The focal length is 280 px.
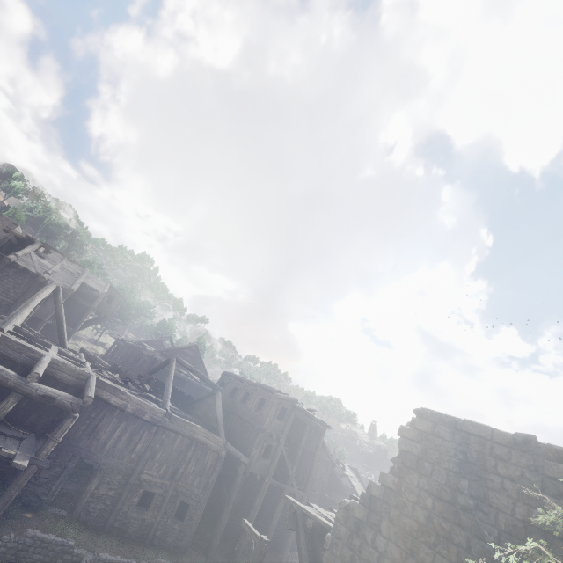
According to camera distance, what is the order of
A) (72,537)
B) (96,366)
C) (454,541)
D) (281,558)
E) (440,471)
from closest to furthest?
(454,541), (440,471), (72,537), (96,366), (281,558)

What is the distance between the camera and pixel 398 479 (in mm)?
9320

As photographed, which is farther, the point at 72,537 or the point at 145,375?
the point at 145,375

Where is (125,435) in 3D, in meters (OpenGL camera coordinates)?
(-8.46, -8.32, -15.25)

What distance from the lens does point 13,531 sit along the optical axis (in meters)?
10.9

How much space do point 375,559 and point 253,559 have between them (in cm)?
385

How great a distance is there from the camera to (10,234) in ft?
87.2

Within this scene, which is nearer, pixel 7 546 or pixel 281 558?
pixel 7 546

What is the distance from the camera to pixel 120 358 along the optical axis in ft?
131

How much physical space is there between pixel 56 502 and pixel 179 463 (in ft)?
18.8

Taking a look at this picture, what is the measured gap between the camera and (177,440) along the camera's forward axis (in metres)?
16.8

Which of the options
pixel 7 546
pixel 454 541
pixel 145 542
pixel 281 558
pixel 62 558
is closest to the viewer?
pixel 454 541

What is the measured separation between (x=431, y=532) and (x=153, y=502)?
14561mm

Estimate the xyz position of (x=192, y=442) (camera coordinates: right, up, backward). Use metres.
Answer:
(-5.49, -9.93, -17.31)

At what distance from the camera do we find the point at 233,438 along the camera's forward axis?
22.4 meters

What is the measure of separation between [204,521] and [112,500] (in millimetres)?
9615

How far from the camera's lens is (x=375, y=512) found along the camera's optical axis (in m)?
9.19

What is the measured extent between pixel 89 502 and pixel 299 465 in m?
17.4

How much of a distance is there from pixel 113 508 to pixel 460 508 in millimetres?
16036

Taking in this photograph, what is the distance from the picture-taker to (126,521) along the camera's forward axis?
1477cm

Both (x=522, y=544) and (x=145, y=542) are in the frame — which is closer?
(x=522, y=544)

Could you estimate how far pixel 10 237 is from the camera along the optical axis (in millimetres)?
26750

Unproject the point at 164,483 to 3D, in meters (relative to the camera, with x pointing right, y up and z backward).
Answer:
(-6.72, -11.55, -16.11)
